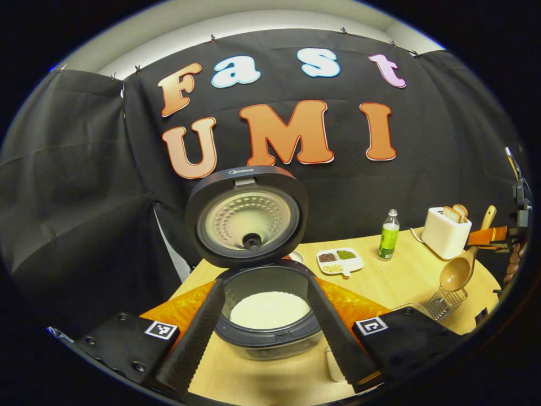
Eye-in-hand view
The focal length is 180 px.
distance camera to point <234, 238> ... 373 millimetres
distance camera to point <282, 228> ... 381 millimetres
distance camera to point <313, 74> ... 585 millimetres
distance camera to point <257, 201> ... 318 millimetres
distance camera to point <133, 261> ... 692 millimetres
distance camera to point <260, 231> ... 376 millimetres
